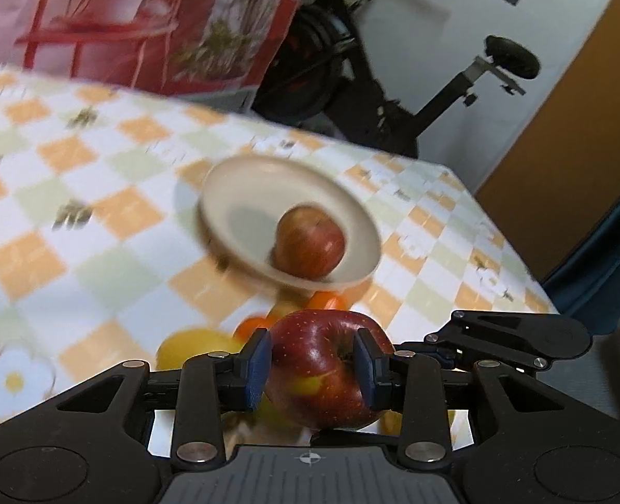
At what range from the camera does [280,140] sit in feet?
1.773

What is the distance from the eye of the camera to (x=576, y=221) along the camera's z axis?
0.842 m

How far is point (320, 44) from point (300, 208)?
1.187m

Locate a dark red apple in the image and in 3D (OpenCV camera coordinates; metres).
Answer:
[325, 371], at (0.006, 0.048, 0.153)

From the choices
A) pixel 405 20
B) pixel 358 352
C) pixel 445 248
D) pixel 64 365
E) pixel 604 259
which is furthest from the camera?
pixel 405 20

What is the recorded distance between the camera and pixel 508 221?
953mm

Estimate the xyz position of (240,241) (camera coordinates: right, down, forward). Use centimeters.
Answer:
(-6.4, -0.9, 35.5)

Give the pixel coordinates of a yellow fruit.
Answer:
(194, 350)

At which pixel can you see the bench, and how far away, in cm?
(33,206), 27.8 cm

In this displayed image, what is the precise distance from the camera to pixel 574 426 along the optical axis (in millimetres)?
57

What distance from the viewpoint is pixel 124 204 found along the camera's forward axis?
33.0cm

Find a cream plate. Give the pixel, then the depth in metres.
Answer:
(235, 195), 0.392 metres

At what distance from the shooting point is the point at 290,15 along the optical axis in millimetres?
1191

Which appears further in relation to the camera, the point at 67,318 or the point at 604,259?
the point at 604,259

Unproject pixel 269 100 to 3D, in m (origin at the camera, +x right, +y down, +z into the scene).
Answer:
(-0.165, -0.620, 1.503)

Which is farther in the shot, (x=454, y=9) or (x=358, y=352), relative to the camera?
(x=454, y=9)

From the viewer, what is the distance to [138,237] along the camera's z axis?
1.024ft

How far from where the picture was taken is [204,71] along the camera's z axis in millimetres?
1094

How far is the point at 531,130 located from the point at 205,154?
806 mm

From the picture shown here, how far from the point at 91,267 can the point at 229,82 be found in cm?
113.9

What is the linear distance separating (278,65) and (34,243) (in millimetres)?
1364
